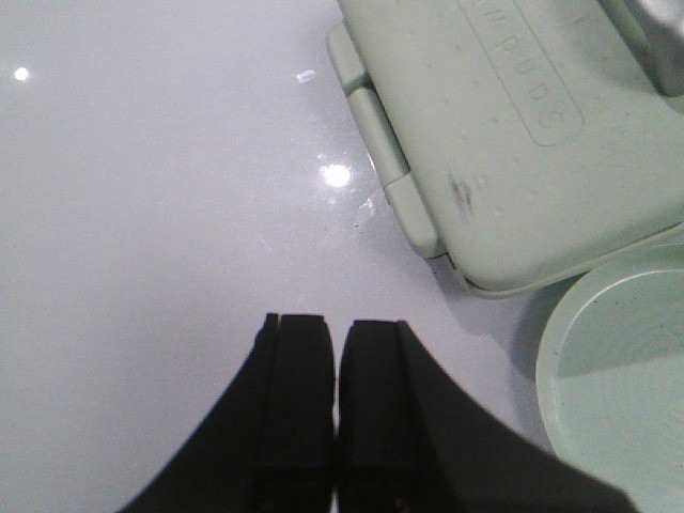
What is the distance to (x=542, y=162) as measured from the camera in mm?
280

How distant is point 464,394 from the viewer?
8.4 cm

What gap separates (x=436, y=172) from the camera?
30.5cm

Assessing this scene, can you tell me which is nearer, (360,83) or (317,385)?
(317,385)

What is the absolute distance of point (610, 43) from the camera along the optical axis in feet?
0.898

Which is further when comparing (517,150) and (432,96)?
(432,96)

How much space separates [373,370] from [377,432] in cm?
1.6

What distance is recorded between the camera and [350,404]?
0.088 metres

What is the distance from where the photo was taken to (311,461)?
7.4 centimetres

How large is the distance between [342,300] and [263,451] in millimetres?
327

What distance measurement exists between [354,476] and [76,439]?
427mm

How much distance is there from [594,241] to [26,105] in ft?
1.825

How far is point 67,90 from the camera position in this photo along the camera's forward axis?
543 millimetres

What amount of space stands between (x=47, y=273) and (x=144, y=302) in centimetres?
10.9

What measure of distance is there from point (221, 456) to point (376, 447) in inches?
0.90

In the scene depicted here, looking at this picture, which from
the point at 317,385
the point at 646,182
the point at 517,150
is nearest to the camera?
the point at 317,385

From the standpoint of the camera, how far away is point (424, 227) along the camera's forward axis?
312 mm

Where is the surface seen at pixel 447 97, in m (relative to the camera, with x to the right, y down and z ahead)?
(0.062, -0.080, 0.311)

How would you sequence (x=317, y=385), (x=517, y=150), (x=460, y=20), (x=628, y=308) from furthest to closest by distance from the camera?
(x=628, y=308), (x=460, y=20), (x=517, y=150), (x=317, y=385)

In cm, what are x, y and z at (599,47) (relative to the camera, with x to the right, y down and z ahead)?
(13.4, -9.7, 27.6)

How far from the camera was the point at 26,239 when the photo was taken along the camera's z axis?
497 millimetres

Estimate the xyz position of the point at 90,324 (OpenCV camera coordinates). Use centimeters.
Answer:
(-21.5, 7.8, 45.0)

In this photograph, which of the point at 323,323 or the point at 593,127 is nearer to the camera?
the point at 323,323
